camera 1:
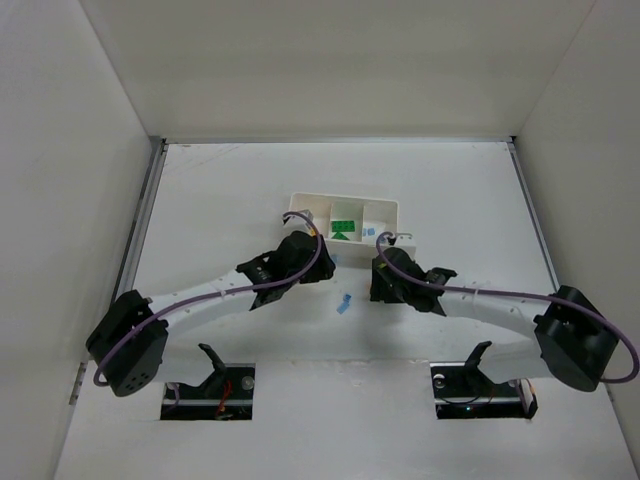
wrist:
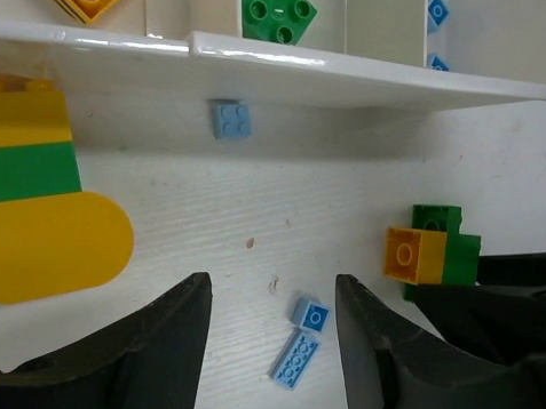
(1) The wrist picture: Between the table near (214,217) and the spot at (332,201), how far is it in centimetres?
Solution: Roughly 7.1cm.
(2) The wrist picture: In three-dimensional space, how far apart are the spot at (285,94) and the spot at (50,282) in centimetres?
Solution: It comes to 12.6cm.
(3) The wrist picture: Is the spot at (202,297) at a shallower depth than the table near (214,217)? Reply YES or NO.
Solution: YES
